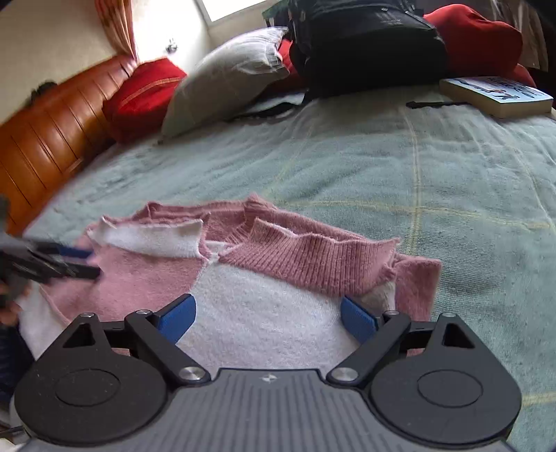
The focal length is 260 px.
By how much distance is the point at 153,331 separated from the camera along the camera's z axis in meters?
0.074

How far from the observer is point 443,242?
16.8cm

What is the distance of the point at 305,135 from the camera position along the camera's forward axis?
383 millimetres

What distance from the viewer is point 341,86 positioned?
1.561 feet

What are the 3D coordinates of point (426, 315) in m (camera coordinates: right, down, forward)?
(0.089, 0.043, 0.122)

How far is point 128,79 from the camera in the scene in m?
1.039

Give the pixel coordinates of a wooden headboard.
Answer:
(41, 146)

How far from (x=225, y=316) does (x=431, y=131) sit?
1.145 feet

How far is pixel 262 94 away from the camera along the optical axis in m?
0.632

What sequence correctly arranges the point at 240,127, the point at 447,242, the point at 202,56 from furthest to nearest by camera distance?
the point at 202,56 → the point at 240,127 → the point at 447,242

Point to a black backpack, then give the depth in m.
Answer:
(364,45), 0.368 m

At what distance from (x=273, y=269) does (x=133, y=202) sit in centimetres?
37.6

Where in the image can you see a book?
[496, 94]

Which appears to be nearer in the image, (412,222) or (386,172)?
(412,222)

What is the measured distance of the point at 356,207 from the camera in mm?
226

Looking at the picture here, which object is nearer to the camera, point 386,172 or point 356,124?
point 386,172

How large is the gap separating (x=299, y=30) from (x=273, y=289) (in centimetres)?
55.5

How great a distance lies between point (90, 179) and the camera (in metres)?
0.808

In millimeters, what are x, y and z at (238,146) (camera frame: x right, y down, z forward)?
(-55, -167, 447)

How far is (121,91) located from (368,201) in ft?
4.439
